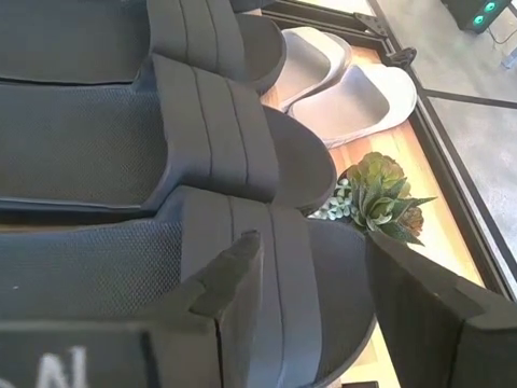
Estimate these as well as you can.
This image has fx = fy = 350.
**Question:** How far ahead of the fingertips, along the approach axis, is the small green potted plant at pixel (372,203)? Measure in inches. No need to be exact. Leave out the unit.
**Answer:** 9

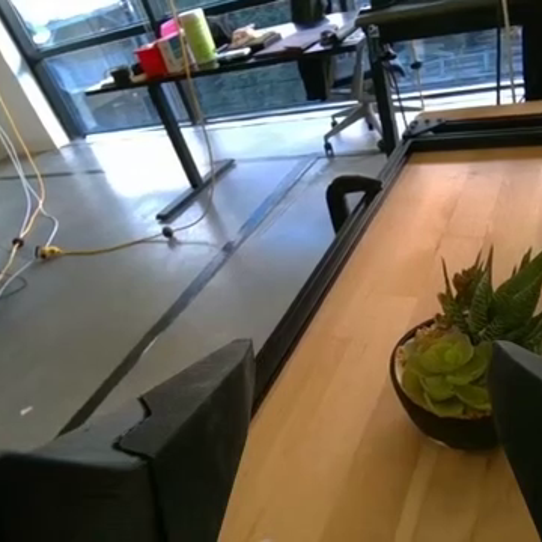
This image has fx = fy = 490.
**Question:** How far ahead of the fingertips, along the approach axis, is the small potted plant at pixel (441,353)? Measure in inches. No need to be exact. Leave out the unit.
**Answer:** 7

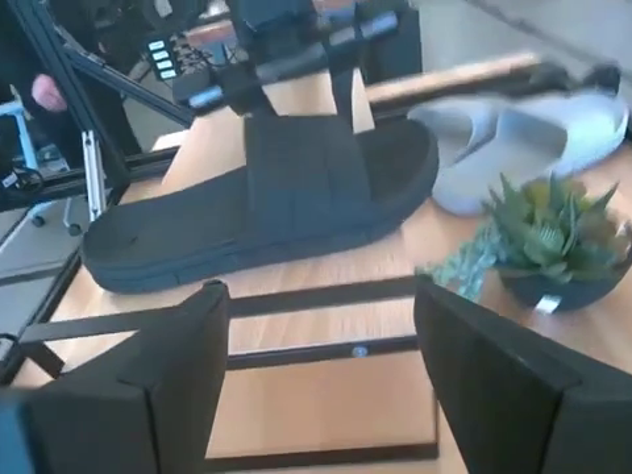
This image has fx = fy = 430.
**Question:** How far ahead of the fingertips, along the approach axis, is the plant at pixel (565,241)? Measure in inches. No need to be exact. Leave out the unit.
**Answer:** 7

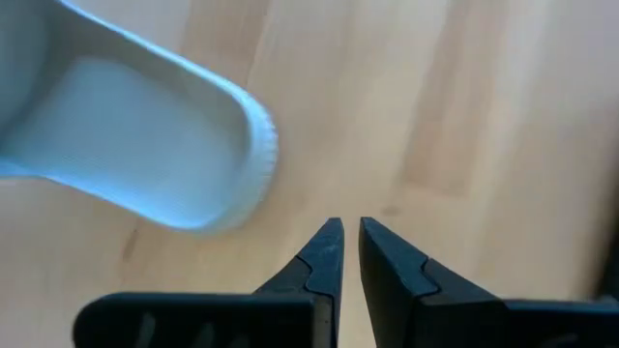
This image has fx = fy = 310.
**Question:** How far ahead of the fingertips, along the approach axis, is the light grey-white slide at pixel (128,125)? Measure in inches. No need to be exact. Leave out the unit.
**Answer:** 3

